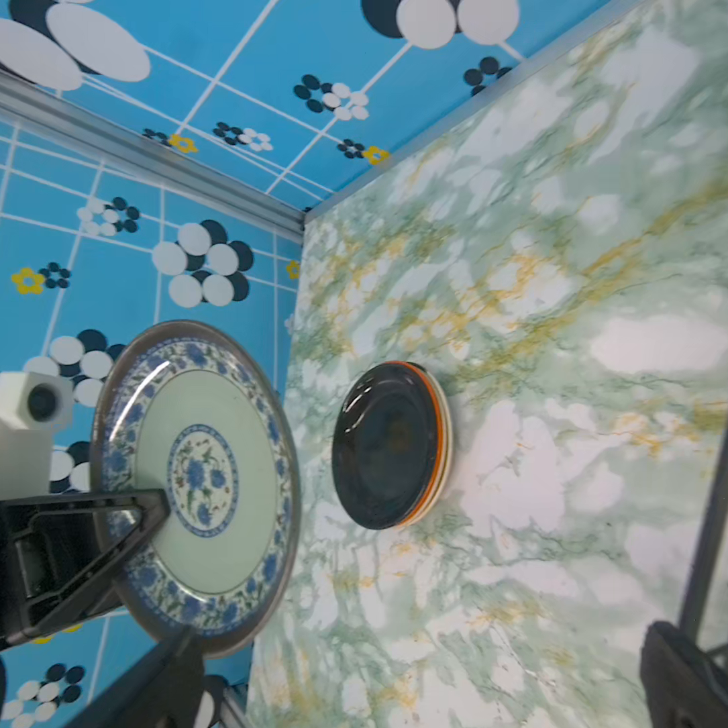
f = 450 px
Query: What's the depth to the dark plate at pixel x=386, y=429, in cm? Digits only.
Result: 44.4
Query: How far past the fingertips, in the pointing direction, is the small blue-patterned plate at pixel x=189, y=423, in cm? Digits only.
Result: 14.1
Query: Which way is the small blue-patterned plate at pixel x=189, y=423, left or right of the gripper jaws?
Result: left
Query: Do you need to move left to be aligned with the dark plate at pixel x=386, y=429? Answer yes or no.
Result: yes
